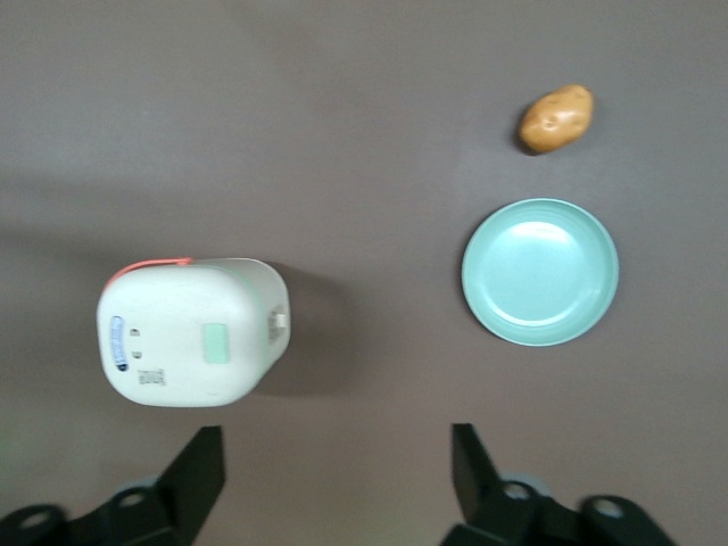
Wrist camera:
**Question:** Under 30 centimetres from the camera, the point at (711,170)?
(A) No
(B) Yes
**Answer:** (A) No

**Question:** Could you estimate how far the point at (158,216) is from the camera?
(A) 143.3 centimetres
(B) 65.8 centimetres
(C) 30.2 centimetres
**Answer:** (B) 65.8 centimetres

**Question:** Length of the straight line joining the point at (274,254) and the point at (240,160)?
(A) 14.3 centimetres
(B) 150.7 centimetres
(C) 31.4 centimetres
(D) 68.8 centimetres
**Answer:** (A) 14.3 centimetres

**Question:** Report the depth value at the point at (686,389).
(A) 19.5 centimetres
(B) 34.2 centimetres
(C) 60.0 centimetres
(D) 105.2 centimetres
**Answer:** (C) 60.0 centimetres

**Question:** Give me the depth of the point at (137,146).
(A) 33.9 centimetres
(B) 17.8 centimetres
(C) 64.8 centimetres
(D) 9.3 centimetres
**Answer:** (C) 64.8 centimetres

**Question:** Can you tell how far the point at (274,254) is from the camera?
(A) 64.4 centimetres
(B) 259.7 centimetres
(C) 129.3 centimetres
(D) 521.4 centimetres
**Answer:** (A) 64.4 centimetres

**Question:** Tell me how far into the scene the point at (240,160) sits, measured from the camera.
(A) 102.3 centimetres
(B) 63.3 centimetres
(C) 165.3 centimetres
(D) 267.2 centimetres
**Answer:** (B) 63.3 centimetres

